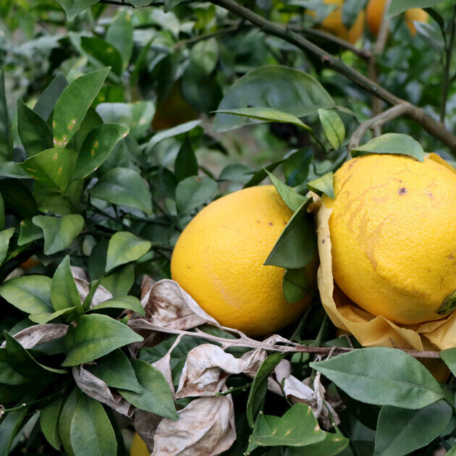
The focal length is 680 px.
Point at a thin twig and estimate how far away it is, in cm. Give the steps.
Location: (263, 345)
Edge pixels: (127, 323), (436, 357)
Apparent size = √((436 − 127)² + (357 − 323)²) = 311 px
Real size ≈ 17.2 cm
Distance from the camera = focal length × real size / apparent size = 680 × 17.2 / 311 = 37.6 cm
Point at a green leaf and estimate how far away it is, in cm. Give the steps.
Location: (381, 378)
Edge pixels: (310, 363), (441, 392)
Apparent size = √((441 − 310)² + (392 − 363)²) = 134 px
Real size ≈ 6.7 cm
Distance from the camera = focal length × real size / apparent size = 680 × 6.7 / 134 = 34.0 cm
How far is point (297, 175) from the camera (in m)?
0.432
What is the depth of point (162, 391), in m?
0.369
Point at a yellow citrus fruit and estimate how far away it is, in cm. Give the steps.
Location: (404, 237)
Edge pixels: (360, 157), (448, 313)
Apparent size = √((448 − 360)² + (313 − 157)²) = 179 px
Real size ≈ 9.3 cm
Distance from the camera = focal length × real size / apparent size = 680 × 9.3 / 179 = 35.3 cm
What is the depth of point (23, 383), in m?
0.380
